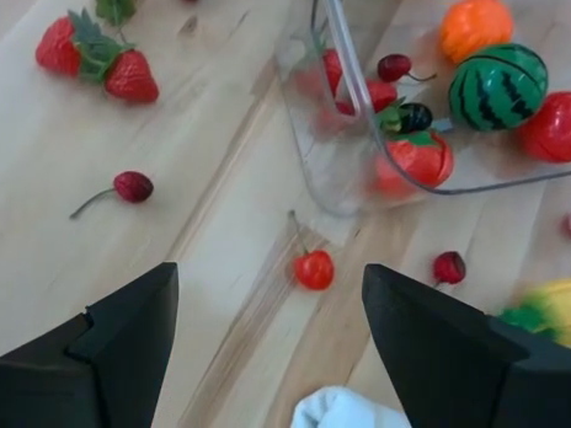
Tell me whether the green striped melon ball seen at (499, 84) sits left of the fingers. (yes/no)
No

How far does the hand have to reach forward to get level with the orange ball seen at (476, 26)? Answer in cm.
Roughly 23.0 cm ahead of the tips.

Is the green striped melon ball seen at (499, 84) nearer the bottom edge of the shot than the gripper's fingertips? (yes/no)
No.

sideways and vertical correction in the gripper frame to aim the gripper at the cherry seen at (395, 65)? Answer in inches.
Aligning the claw with the cherry seen at (395, 65) in the gripper frame takes 4.3 in to the right and 2.2 in up.

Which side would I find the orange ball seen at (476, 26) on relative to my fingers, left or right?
The answer is right.

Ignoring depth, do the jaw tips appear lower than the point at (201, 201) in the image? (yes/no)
Yes.

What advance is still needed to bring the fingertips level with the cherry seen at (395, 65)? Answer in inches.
8.6 in along the approach axis.

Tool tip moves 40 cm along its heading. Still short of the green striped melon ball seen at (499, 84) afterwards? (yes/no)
No

